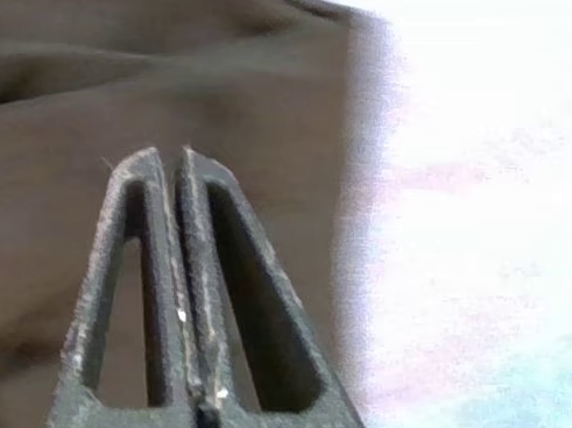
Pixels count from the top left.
### Camera-to-point at (345, 141) range?
22.1 centimetres

### distance from camera to the point at (551, 171)?
22.8 centimetres

### Report the depth value at the point at (315, 219).
21.9 centimetres

### depth from camera for the point at (26, 307)
20.4 centimetres

### Now find how far the point at (113, 61) is from the point at (26, 307).
7.4 centimetres

### In this photo, does the point at (481, 275) lie less than 50 centimetres from the point the shot was taken from?
yes

